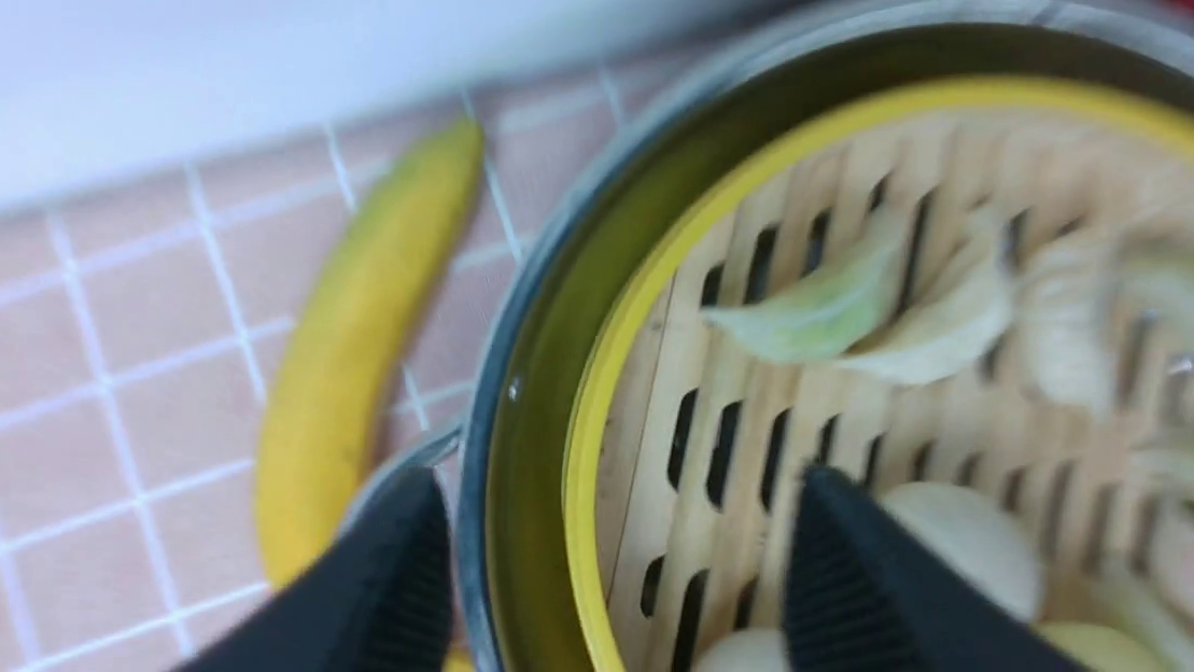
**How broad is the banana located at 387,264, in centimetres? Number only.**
3.1

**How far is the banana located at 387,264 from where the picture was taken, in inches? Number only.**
11.1

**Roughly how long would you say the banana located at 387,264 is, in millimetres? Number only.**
138

